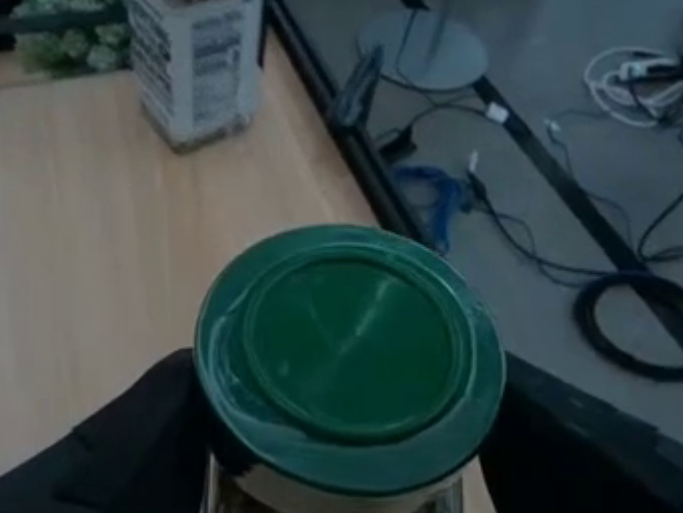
Q: What's the camera depth reading for the green-lidded jar at <345, 383> in centimeters? Round it. Reply in plain English.
A: The estimated depth of the green-lidded jar at <345, 383> from the camera is 9 cm.
